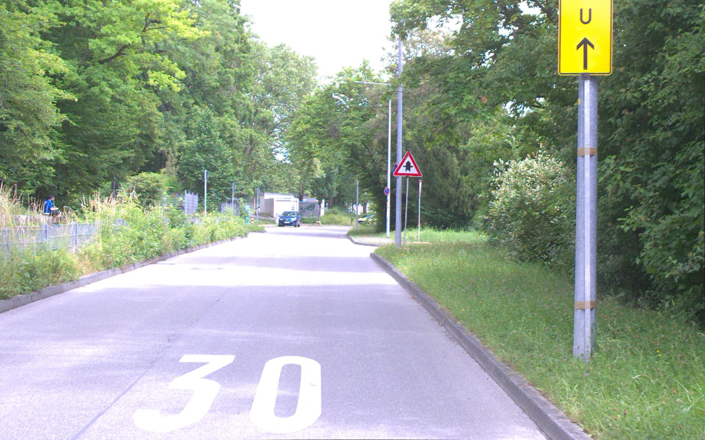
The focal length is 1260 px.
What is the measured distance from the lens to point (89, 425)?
327 inches

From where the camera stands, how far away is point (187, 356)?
40.0 feet

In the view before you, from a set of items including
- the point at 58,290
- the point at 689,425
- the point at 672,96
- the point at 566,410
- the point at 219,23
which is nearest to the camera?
the point at 689,425

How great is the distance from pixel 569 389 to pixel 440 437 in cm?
122

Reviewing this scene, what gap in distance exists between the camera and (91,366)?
37.1 ft

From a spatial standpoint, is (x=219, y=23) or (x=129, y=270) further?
(x=219, y=23)

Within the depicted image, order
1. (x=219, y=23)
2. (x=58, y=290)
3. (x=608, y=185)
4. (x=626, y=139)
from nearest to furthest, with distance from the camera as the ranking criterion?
(x=626, y=139), (x=608, y=185), (x=58, y=290), (x=219, y=23)

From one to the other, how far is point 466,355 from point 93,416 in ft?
15.6

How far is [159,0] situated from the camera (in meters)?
49.4

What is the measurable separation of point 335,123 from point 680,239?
68.8 metres

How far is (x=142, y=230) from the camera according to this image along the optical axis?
1113 inches

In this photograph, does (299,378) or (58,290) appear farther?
(58,290)

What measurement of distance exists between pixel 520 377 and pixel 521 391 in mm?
329

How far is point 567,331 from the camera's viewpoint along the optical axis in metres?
11.5

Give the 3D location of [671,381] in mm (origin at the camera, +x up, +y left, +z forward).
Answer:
(-1061, -2069, 8107)

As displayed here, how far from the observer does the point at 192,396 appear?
9.51 meters

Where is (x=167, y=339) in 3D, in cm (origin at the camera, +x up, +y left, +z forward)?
(-132, 195, 1340)

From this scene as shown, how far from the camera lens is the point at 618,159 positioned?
14.4m

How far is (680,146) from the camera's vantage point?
1176 centimetres

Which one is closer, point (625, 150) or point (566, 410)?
point (566, 410)

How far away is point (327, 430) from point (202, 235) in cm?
2994

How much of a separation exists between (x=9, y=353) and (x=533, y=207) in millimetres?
13095

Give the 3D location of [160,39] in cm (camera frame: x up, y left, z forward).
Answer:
(762, 827, 5478)
